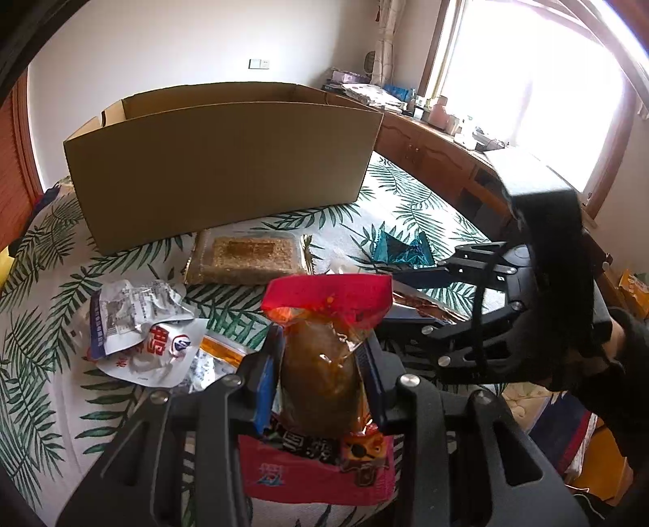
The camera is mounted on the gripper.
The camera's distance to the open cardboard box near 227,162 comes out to 0.19 meters.
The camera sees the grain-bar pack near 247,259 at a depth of 0.19 meters.
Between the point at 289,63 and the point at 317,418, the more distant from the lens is the point at 289,63.
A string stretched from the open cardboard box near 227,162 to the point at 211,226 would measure 0.07 meters.
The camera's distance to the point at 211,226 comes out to 0.23 meters.
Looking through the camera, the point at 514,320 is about 0.12 meters away.
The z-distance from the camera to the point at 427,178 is 1.31 meters.
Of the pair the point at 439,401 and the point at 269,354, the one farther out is the point at 269,354.
